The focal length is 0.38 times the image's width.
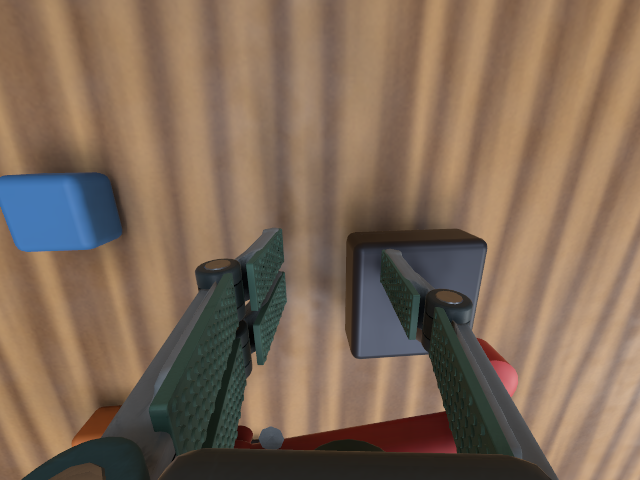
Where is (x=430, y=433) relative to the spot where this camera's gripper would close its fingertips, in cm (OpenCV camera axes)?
(3.9, 5.7, -6.3)

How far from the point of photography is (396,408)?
337 mm

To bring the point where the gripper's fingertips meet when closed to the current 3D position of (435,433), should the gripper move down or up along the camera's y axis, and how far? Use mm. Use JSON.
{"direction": "down", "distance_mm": 57}

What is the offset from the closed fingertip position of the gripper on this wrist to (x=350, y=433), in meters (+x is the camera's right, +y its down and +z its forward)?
(0.005, 0.060, -0.058)

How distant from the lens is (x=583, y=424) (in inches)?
14.69

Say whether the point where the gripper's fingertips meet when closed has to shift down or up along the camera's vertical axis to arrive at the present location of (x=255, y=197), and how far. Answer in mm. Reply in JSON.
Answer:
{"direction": "up", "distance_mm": 67}

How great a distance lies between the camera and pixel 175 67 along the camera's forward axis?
0.209m

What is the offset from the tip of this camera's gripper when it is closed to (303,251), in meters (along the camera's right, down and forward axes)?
(-0.025, -0.015, 0.090)

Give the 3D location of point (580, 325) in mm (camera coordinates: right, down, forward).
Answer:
(321, 105, 319)

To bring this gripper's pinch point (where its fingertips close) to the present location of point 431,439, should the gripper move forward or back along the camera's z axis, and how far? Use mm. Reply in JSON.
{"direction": "back", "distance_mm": 65}

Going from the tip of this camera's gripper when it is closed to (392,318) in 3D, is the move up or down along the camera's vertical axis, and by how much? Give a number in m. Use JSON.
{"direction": "down", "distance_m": 0.039}

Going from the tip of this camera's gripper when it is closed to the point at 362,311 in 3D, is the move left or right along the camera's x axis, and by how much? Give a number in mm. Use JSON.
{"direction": "right", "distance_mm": 26}

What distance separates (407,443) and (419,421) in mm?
12

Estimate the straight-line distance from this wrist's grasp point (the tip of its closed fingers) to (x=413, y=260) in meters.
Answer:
0.071

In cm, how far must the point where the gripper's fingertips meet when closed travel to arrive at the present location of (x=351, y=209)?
10.1

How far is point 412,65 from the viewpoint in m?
0.221

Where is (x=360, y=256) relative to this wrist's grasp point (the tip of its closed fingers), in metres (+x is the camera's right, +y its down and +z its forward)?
(0.023, -0.014, 0.025)

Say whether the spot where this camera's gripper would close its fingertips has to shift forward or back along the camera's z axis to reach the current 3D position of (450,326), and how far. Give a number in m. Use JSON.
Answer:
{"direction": "back", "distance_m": 0.072}

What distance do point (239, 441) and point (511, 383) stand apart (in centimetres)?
13.7
